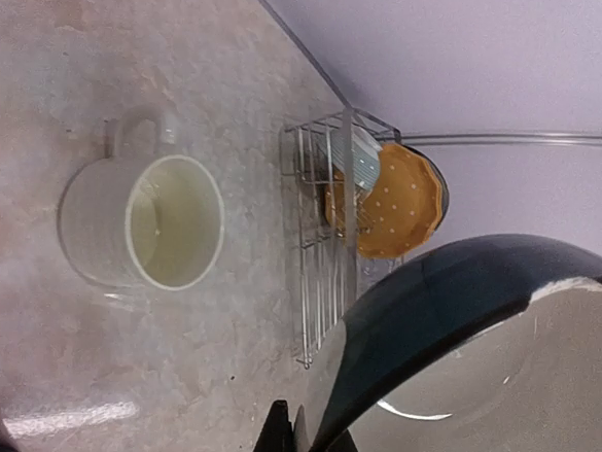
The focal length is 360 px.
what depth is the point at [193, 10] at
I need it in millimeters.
Looking through the camera, the point at [193, 10] is about 335 millimeters away.

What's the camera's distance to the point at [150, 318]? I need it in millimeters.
The camera sees the point at [150, 318] at a depth of 305 millimeters.

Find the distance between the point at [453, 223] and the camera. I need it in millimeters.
The distance from the camera to the point at [453, 223] is 862 millimeters.

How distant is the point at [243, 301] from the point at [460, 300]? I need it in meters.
Going straight from the point at [460, 300] to the point at [243, 301] covers 0.387 meters.

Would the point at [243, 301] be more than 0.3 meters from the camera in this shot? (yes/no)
Yes

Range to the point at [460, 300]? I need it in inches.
Along the camera's viewing axis, the point at [460, 300] is 2.7 inches out.

